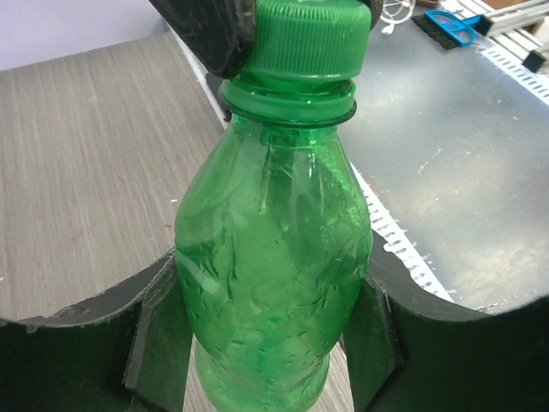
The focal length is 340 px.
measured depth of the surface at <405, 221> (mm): 394
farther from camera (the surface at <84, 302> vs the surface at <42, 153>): surface at <42, 153>
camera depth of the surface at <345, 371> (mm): 310
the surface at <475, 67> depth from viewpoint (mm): 548
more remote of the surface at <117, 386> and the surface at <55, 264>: surface at <55, 264>
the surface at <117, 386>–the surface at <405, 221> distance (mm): 376
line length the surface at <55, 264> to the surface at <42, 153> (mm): 172
